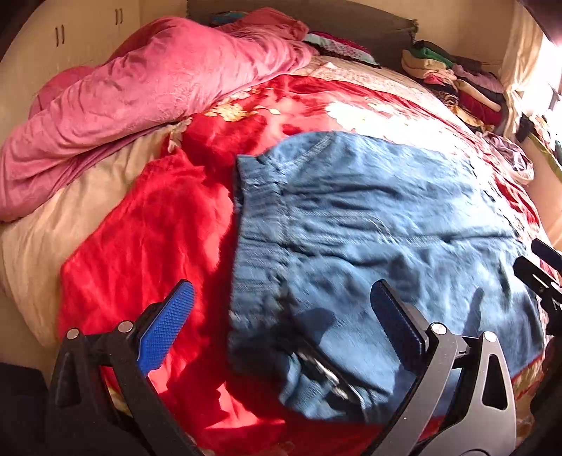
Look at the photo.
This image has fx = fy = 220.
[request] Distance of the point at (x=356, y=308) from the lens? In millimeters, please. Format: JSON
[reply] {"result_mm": 125}
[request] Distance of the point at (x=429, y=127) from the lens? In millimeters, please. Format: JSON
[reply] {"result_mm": 413}
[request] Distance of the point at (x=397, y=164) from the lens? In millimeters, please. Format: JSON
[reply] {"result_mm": 247}
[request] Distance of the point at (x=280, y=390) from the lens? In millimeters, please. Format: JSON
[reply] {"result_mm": 104}
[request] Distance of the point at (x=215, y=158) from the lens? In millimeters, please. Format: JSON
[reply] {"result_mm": 244}
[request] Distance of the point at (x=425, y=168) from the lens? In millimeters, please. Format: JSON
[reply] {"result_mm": 266}
